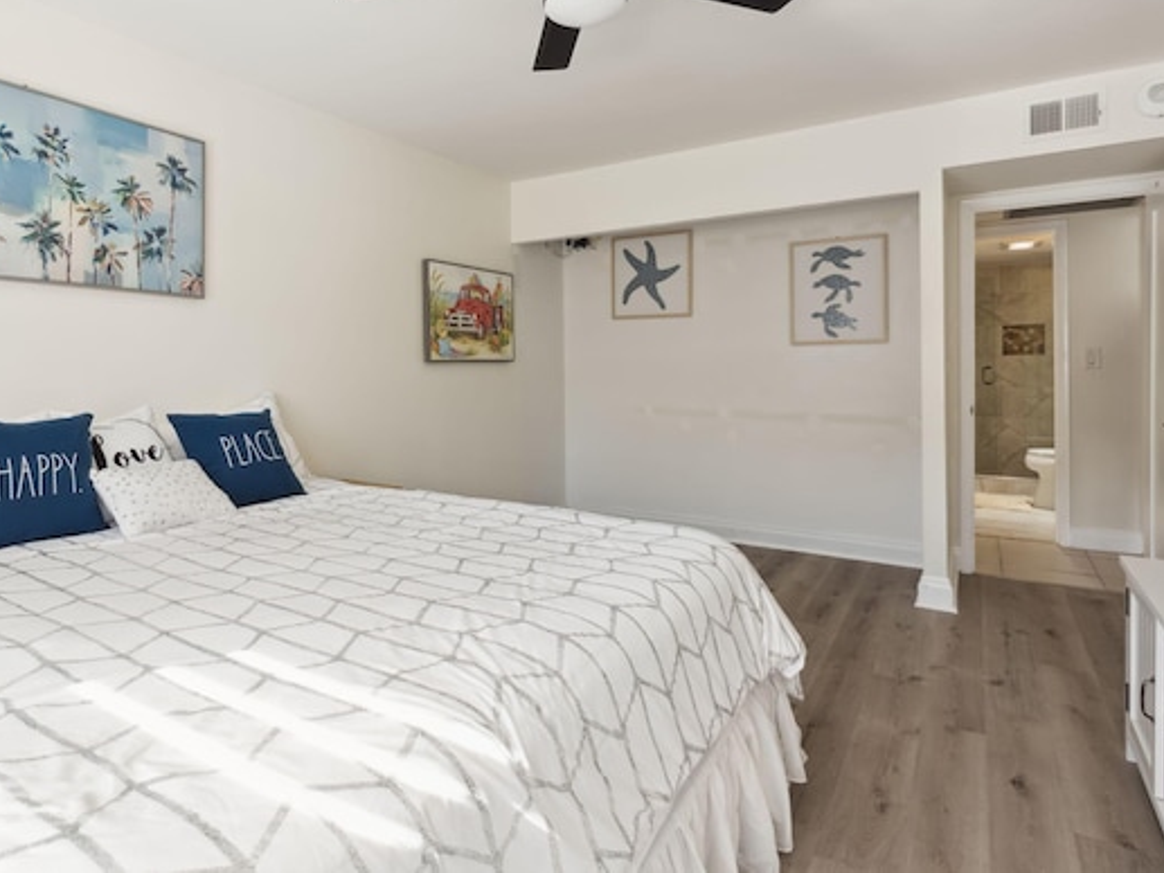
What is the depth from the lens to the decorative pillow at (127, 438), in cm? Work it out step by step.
Edge pixels: (94, 457), (167, 444)
True size parallel to the image plane ≈ 24.5 cm
Apparent size = √((167 − 94)² + (457 − 444)²) = 74 px
Focal length ≈ 700 px
Depth = focal length × true size ÷ apparent size = 700 × 24.5 ÷ 74 = 231.8 cm
